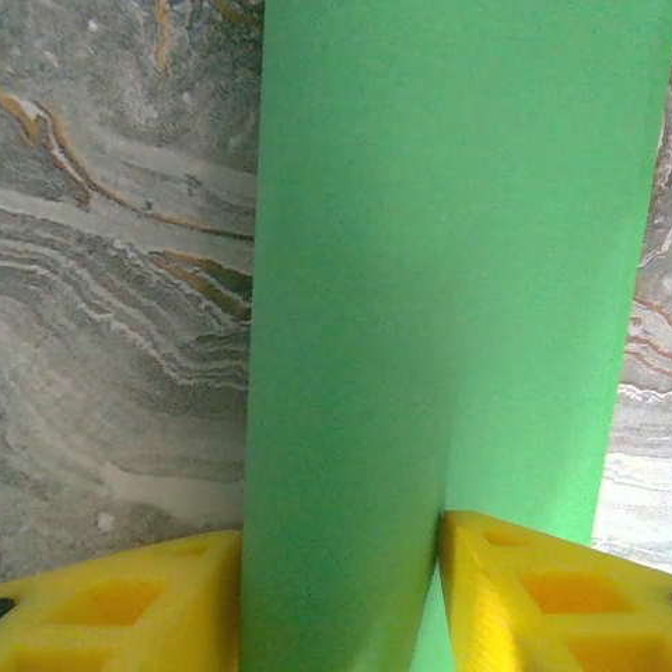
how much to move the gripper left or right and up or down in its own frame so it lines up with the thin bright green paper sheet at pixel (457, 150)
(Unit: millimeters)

It's 18 millimeters to the right and 61 millimeters up.

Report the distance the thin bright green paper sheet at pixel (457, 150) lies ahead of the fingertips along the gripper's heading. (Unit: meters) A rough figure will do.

Roughly 0.02 meters ahead of the tips.

